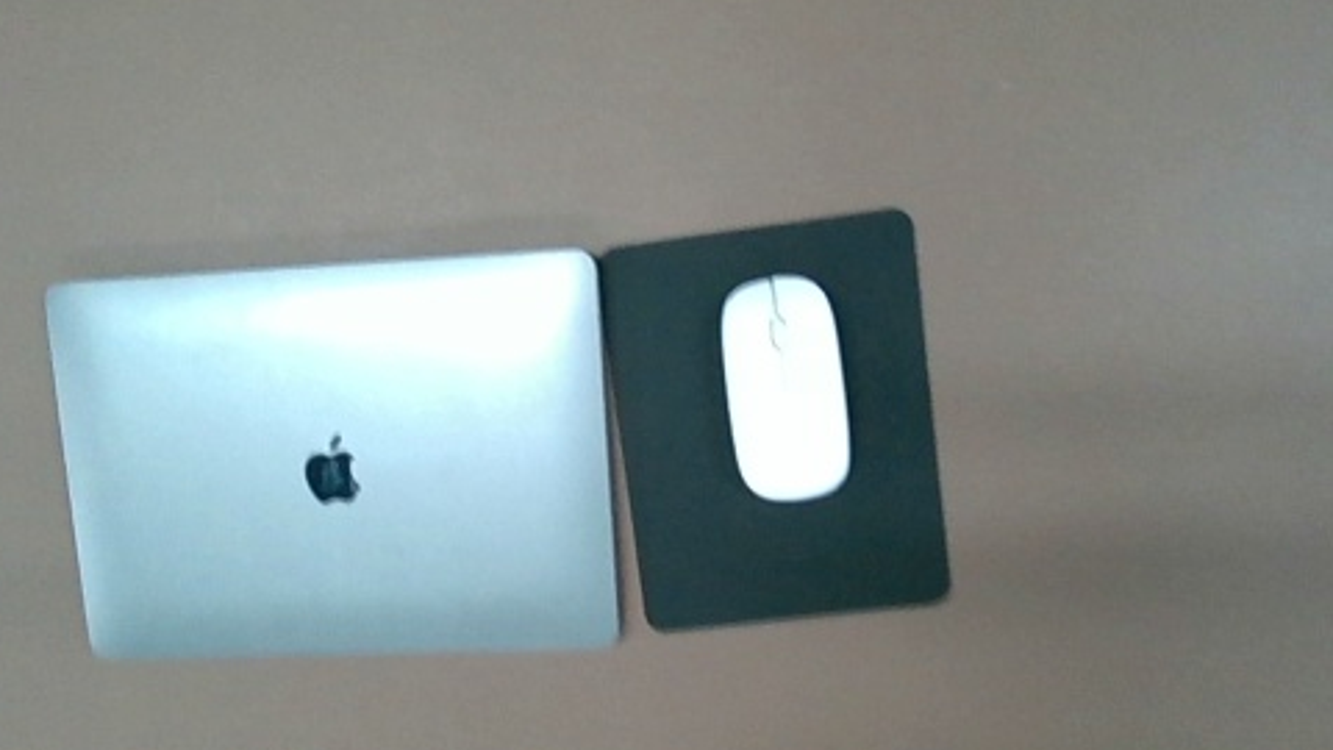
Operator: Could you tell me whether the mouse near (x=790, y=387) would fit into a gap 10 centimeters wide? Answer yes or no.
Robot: yes
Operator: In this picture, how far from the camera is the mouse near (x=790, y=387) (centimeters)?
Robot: Maybe 55.1 centimeters.
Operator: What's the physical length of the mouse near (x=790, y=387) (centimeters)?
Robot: close to 11.6 centimeters
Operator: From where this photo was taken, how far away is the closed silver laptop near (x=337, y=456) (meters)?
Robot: Around 0.576 meters.
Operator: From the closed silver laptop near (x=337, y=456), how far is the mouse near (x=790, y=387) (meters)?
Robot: Approximately 0.243 meters.
